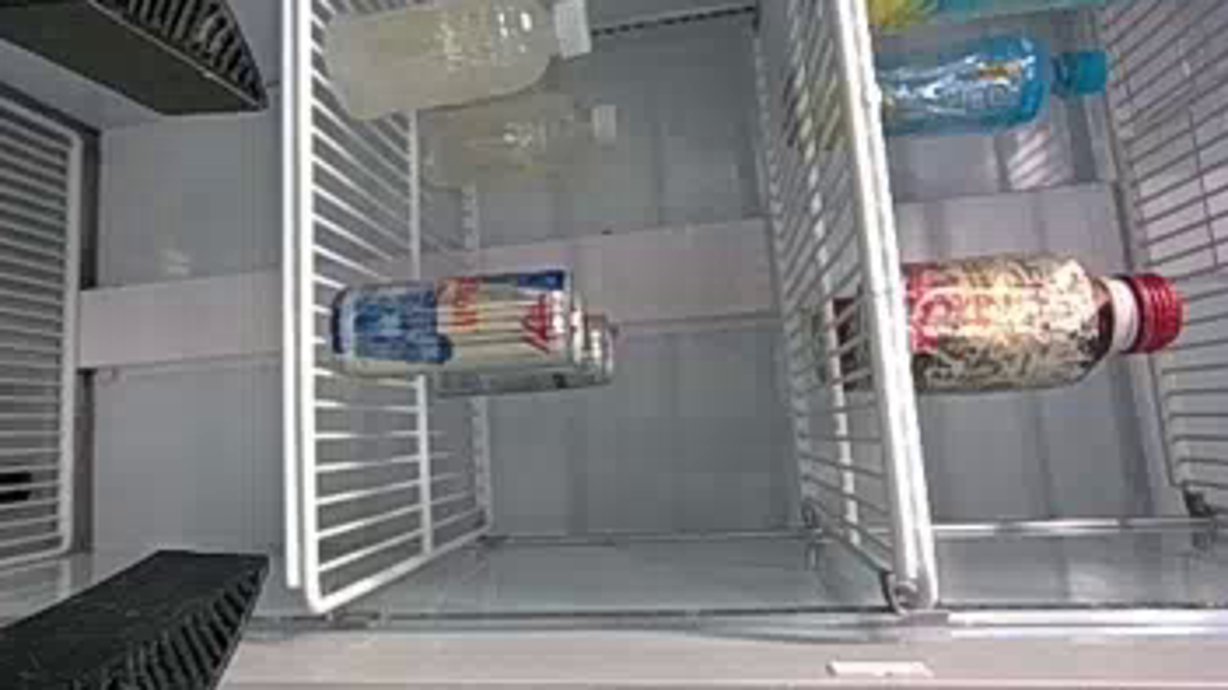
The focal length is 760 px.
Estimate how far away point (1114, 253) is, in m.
0.616
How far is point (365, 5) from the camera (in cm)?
52.4
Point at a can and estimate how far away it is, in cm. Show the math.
Location: (491, 323)
Opposite edges: (333, 330), (574, 319)
Span in the image = √((574 − 333)² + (330 − 319)²) = 241 px
True span ≈ 13.1 cm
Depth = focal length × true span / span in the image = 760 × 13.1 / 241 = 41.3 cm
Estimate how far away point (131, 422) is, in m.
0.811
